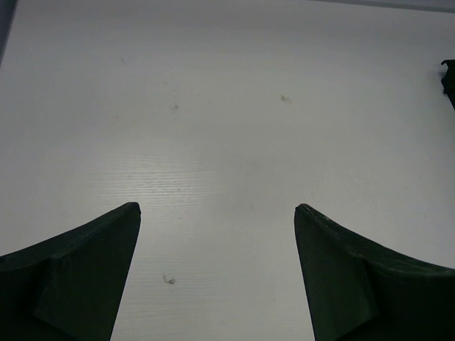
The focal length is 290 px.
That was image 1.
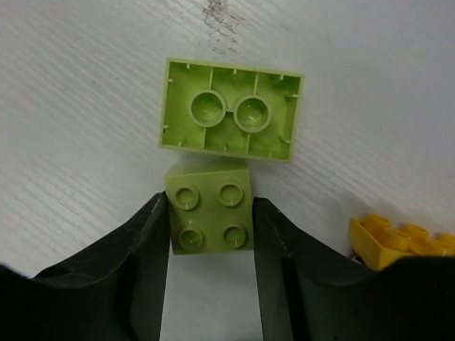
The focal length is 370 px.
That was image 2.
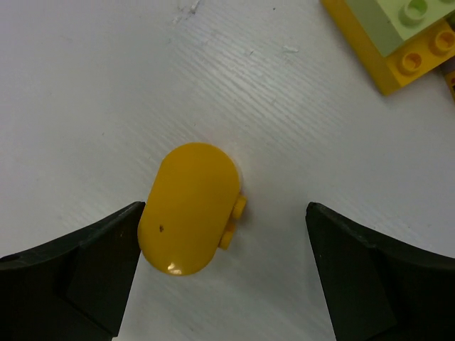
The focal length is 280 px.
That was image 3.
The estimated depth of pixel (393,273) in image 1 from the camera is 6 cm.
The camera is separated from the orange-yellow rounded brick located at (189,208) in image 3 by 13 cm.
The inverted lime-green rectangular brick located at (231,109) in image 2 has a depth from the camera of 13 cm.
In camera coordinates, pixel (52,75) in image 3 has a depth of 17 cm.
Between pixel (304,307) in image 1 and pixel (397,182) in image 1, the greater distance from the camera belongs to pixel (397,182) in image 1.
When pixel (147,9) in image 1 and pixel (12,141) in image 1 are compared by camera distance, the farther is pixel (147,9) in image 1.
